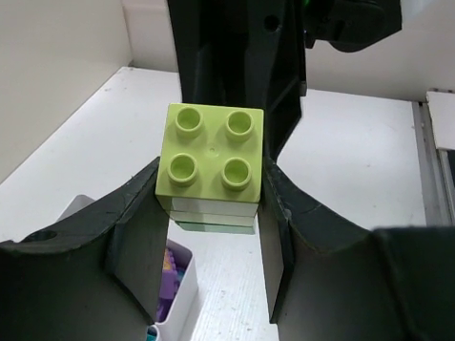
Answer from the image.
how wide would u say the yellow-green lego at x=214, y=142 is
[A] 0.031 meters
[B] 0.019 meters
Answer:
[A] 0.031 meters
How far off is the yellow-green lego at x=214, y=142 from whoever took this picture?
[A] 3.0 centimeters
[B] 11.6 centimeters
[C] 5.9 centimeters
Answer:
[B] 11.6 centimeters
